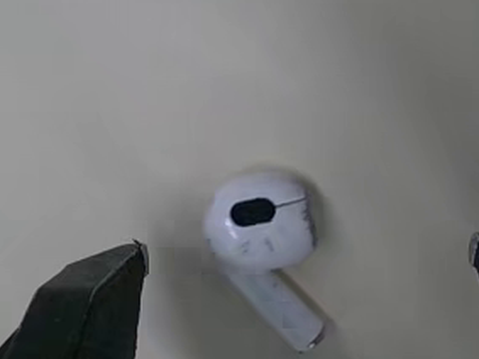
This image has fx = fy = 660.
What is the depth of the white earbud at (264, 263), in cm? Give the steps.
Actual size ≈ 2.6 cm
Endpoints: (251, 175), (275, 327)
Size in the image = √((275 - 251)² + (327 - 175)²) = 154 px
Distance = focal length × actual size / size in the image = 660 × 2.6 / 154 = 11.1 cm
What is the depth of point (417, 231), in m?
0.108
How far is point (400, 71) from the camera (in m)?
0.101
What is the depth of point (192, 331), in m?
0.116
